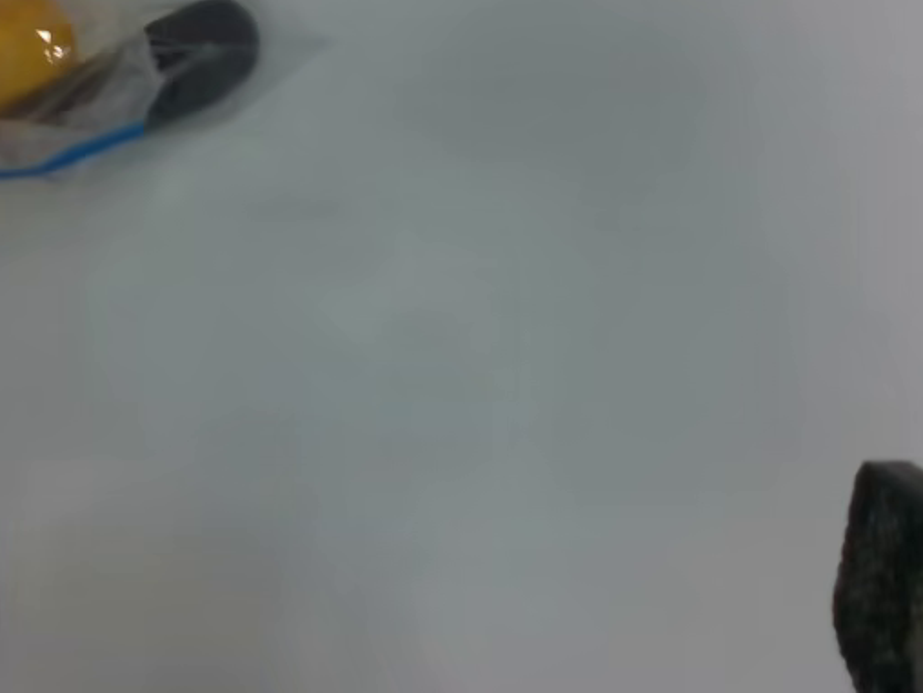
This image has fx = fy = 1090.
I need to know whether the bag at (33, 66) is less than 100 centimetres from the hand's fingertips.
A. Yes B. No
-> A. Yes
